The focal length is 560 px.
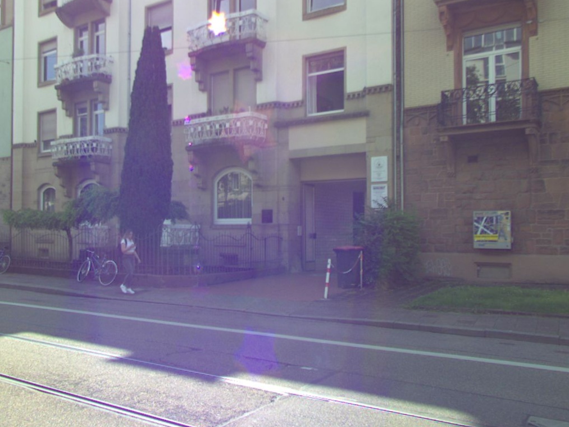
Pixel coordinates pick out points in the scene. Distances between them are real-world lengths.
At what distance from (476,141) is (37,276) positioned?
1376cm

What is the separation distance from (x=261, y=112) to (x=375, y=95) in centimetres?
401

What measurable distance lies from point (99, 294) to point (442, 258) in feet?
32.4

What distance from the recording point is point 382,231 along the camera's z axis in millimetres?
15465

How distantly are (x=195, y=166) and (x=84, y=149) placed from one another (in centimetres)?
579

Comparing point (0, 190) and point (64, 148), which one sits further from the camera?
point (0, 190)

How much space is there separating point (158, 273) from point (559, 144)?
11032mm

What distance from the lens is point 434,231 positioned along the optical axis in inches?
686

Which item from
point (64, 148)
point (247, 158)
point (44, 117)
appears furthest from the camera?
point (44, 117)

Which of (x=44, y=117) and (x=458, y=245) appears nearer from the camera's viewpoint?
(x=458, y=245)

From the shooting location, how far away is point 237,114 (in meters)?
19.1

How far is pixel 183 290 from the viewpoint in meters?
14.4

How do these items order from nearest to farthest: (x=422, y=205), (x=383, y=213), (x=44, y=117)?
(x=383, y=213), (x=422, y=205), (x=44, y=117)

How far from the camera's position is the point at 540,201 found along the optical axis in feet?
53.3

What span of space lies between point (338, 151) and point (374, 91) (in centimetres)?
209

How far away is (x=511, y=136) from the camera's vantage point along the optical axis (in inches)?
655

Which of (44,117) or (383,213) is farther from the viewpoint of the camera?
(44,117)

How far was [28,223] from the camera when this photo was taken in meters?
19.5

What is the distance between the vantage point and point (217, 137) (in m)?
19.5

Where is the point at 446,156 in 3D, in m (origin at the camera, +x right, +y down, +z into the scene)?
(4.60, -1.61, 17.34)

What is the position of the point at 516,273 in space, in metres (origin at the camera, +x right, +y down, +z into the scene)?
(6.10, 1.56, 16.35)

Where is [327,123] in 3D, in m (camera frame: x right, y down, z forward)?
(1.35, -2.86, 18.86)

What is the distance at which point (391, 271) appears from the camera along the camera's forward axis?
50.6ft
